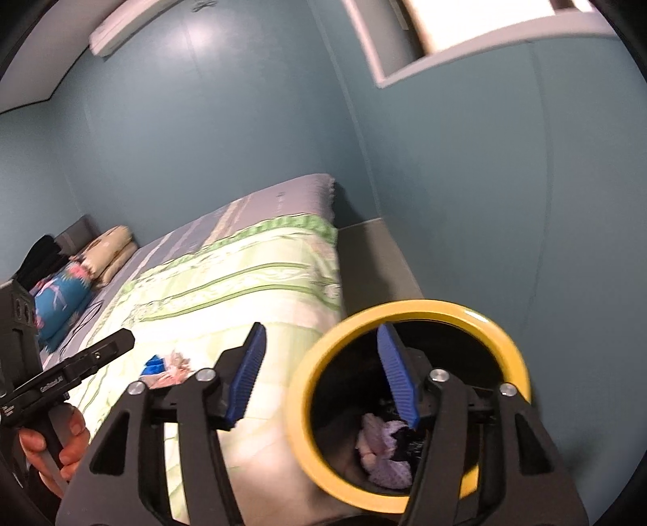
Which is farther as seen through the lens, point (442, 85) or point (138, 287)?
point (138, 287)

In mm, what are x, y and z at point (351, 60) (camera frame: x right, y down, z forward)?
(128, -921, 849)

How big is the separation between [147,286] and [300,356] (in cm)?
82.3

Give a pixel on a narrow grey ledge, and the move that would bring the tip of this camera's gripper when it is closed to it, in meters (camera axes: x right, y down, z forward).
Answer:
(375, 259), offset (0.301, -0.057, 1.274)

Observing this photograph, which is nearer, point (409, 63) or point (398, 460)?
point (398, 460)

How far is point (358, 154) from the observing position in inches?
60.61

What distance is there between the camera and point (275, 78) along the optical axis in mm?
1248

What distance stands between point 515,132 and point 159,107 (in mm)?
2036

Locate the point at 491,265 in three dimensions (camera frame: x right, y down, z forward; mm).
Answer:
(310, 5, 381)

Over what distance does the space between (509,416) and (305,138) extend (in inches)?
65.98

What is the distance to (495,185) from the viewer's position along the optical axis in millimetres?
299

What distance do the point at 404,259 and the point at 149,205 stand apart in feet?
6.485

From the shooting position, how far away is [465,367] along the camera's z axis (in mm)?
288

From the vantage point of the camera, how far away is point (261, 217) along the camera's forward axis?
1.083m

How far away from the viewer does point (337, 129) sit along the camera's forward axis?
1449 millimetres

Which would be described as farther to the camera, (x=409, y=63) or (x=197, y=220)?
(x=197, y=220)

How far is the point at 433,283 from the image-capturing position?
0.828 meters

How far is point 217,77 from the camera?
120.8cm
